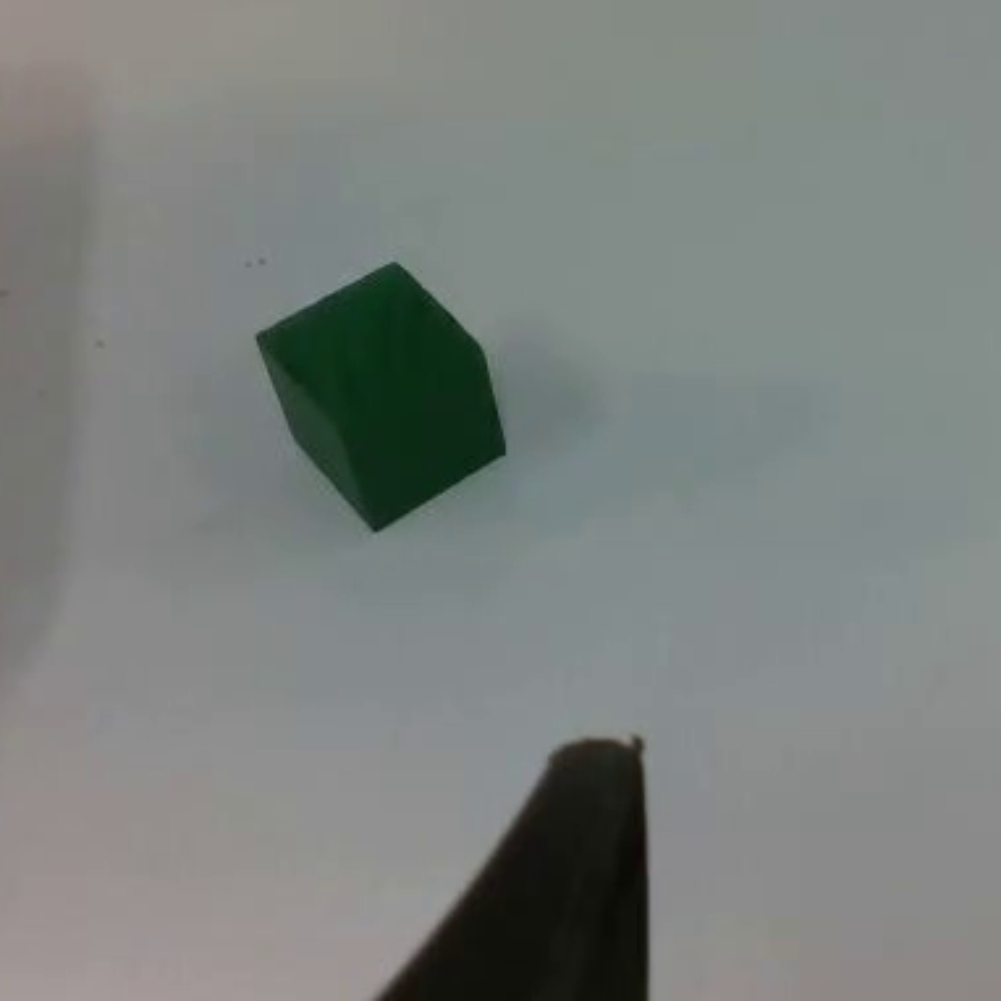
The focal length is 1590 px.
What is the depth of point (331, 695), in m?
0.447
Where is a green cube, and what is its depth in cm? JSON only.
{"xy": [381, 378], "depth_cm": 45.6}
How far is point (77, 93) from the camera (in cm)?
62.6
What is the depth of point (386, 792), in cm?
42.7
